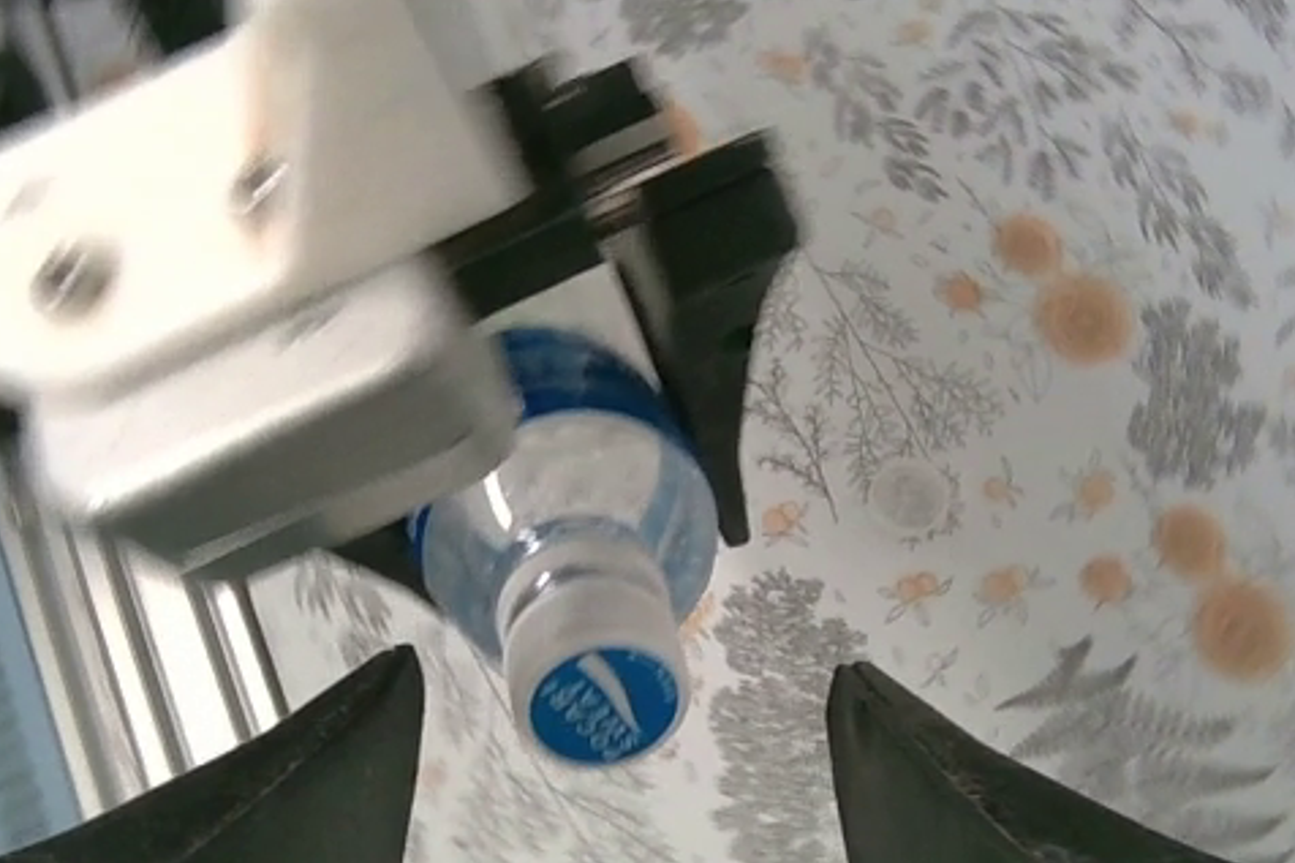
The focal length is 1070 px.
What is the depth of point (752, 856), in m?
0.421
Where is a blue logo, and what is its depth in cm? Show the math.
Location: (605, 709)
Endpoints: (531, 706), (678, 706)
Apparent span = 678 - 531 = 147 px
Real span ~ 2.4 cm
Depth = focal length * real span / apparent span = 1070 * 2.4 / 147 = 17.5 cm
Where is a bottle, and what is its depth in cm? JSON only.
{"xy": [567, 562], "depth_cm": 18.4}
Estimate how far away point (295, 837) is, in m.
0.096
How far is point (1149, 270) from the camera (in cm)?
47.3
